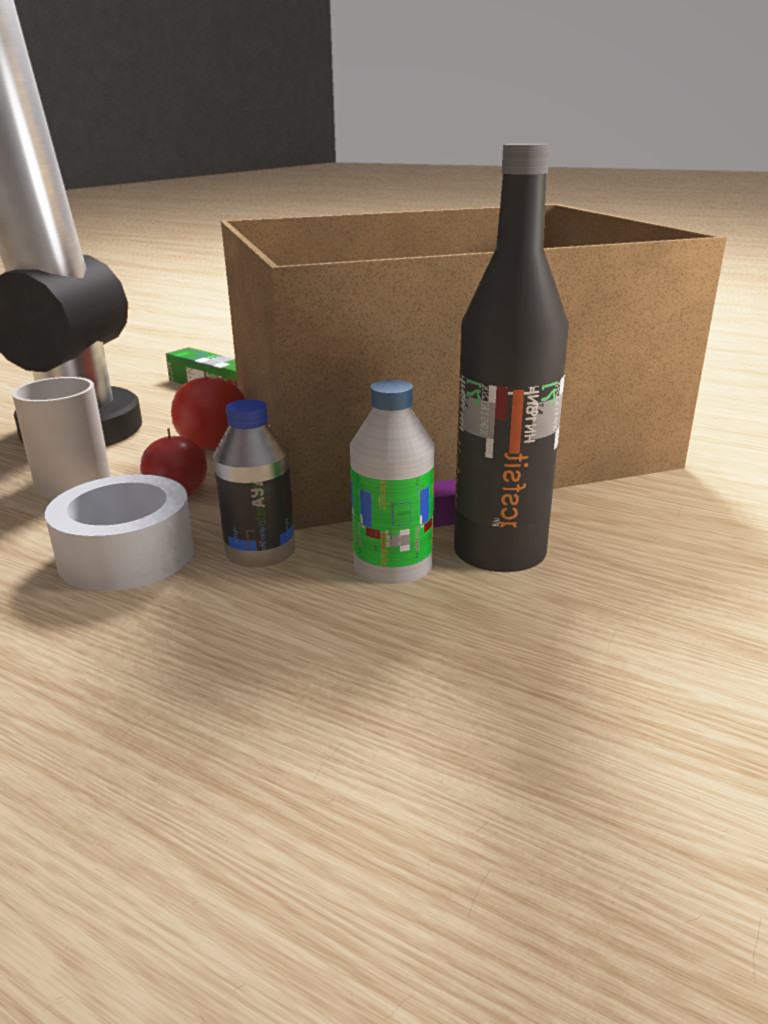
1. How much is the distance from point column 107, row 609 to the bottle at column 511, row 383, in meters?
They're about 0.33 meters apart.
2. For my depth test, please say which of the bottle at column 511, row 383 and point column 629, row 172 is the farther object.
That's point column 629, row 172.
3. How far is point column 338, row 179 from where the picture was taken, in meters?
Somewhere near 4.17 meters.
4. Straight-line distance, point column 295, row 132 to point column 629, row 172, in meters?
My estimate is 2.21 meters.
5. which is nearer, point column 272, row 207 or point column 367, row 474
Going with point column 367, row 474.
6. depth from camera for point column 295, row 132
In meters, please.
I'd say 5.16 meters.
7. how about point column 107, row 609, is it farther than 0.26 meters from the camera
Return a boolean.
true
